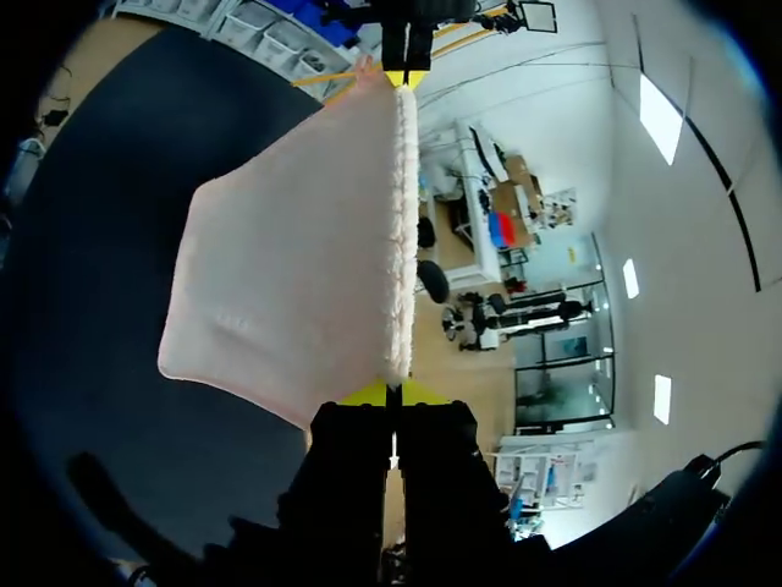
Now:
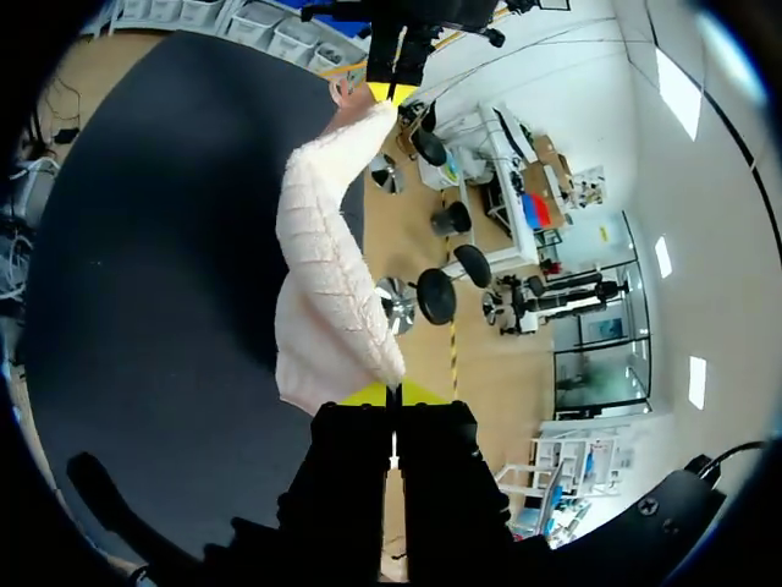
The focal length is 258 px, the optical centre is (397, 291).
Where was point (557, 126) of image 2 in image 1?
[532, 147]
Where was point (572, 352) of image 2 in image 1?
[534, 369]
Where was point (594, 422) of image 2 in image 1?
[555, 437]
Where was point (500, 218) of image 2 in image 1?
[466, 235]
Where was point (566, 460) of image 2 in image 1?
[526, 474]
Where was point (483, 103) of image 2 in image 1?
[459, 120]
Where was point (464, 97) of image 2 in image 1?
[441, 113]
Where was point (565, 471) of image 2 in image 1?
[525, 485]
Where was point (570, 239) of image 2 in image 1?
[536, 258]
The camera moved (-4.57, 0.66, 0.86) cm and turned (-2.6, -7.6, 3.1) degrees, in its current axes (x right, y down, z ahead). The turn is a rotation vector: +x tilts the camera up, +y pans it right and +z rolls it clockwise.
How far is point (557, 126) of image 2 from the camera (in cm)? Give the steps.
In image 1: (532, 147)
Lens distortion: too large to triangulate
Depth ≈ 196.3 cm
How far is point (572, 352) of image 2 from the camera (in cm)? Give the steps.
In image 1: (534, 369)
Lens distortion: too large to triangulate
Depth ≈ 377.2 cm
